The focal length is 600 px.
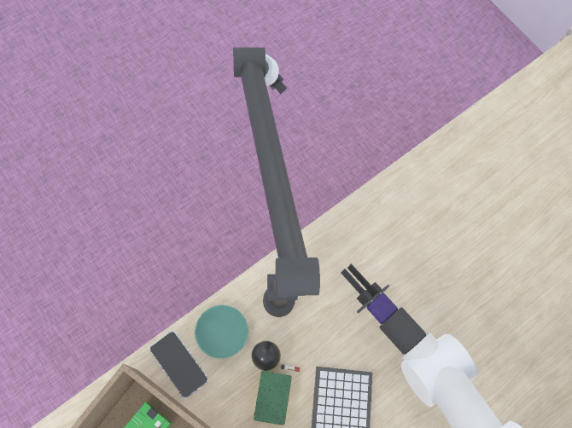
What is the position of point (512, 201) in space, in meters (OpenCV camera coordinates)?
(0.584, -0.032, 1.556)

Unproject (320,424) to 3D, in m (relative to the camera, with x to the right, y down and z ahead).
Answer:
(0.077, 0.467, 1.336)

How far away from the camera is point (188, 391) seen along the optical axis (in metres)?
1.350

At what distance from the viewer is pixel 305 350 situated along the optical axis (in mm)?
1403

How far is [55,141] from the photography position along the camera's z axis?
7.232 ft

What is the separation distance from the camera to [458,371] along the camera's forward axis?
1.227 meters

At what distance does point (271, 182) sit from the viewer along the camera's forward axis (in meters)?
0.981

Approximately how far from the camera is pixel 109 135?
7.293 feet

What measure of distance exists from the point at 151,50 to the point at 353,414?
1.622 metres

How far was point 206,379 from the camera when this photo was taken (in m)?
1.361

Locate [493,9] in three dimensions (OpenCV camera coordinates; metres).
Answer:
(0.859, -0.845, 2.505)

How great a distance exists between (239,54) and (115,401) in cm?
78.8

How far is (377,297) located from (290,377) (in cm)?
26.4

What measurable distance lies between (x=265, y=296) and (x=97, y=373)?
848 mm

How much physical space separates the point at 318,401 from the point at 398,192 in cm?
55.9

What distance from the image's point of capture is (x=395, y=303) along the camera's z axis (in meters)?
1.452

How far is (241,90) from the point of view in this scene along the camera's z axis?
2315 millimetres
